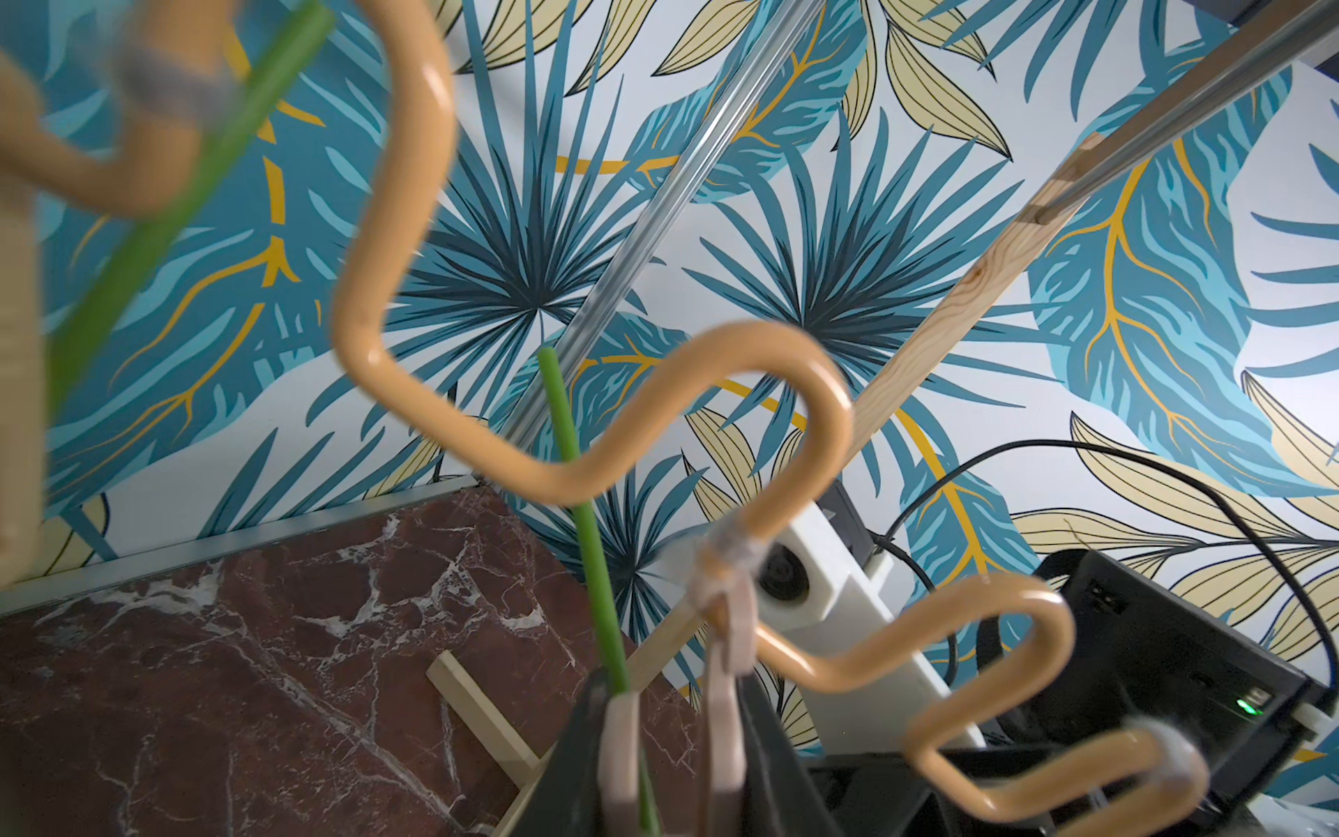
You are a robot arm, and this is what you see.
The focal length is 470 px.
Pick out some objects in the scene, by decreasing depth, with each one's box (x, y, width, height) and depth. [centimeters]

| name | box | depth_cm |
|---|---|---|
| metal rod | [501, 0, 323, 450] | 60.9 |
| wooden stick | [427, 651, 113, 141] | 42.0 |
| wooden stick | [628, 597, 76, 95] | 35.9 |
| wooden stick | [848, 135, 252, 325] | 28.9 |

